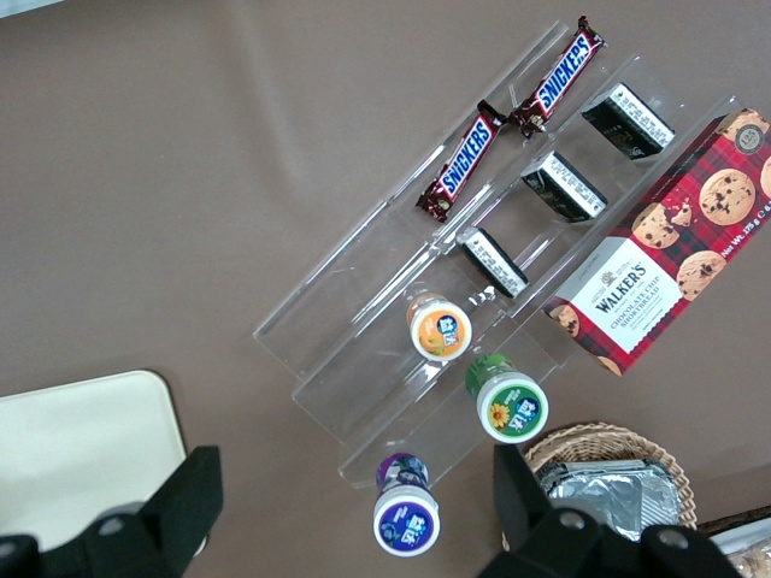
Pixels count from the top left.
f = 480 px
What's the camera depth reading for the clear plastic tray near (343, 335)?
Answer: Approximately 58.7 cm
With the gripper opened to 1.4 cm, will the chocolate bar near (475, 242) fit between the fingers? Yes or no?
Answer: No
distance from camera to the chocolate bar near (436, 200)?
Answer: Approximately 52.0 cm
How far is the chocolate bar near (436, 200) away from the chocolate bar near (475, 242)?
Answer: Approximately 10.5 cm
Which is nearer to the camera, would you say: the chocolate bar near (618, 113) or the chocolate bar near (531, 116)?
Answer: The chocolate bar near (618, 113)
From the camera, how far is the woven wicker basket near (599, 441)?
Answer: Approximately 57.6 cm
